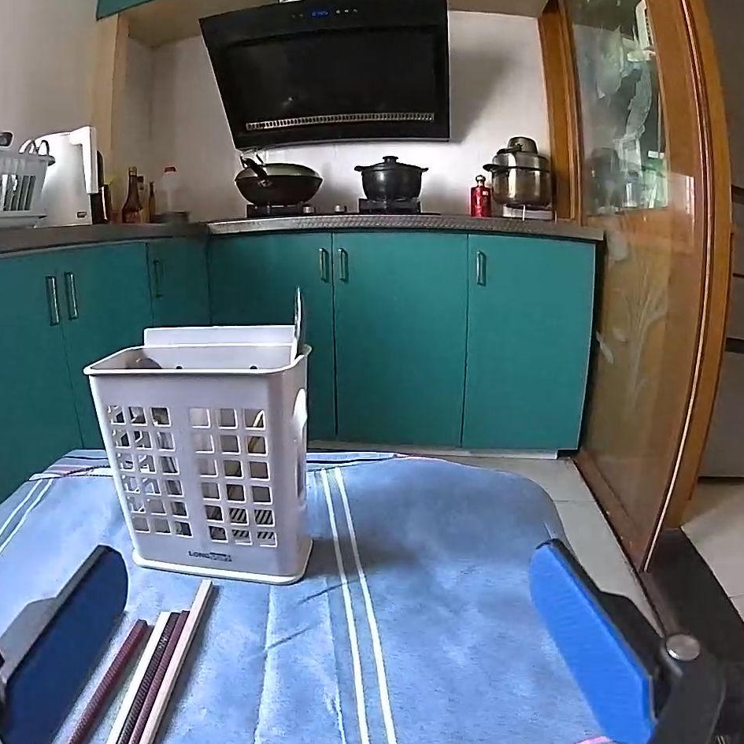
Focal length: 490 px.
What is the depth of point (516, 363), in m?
1.458
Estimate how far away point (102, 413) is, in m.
0.298
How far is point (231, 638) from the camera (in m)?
0.277
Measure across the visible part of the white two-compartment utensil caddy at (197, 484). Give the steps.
Actual span ≈ 18.2 cm
Endpoints: (196, 326), (199, 573)
Span in pixels = sqrt((199 - 196)^2 + (573 - 326)^2) = 247 px
